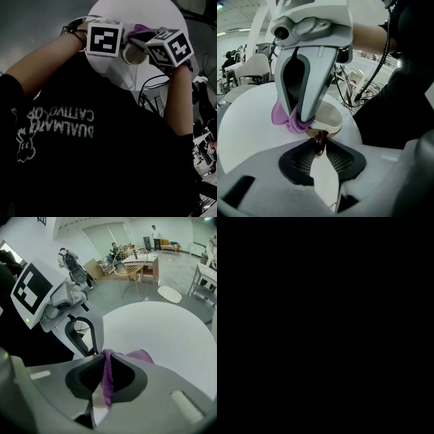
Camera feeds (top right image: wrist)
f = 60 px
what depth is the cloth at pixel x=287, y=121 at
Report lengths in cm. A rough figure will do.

Around 11 cm.

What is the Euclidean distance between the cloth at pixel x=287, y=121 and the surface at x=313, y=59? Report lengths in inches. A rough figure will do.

Around 4 in.

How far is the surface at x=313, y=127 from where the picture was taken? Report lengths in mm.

Around 97 mm.

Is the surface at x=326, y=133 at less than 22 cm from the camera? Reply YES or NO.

YES.

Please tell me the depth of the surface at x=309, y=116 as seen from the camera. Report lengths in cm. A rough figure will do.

Around 10 cm.

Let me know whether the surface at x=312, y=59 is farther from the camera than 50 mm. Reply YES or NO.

YES.

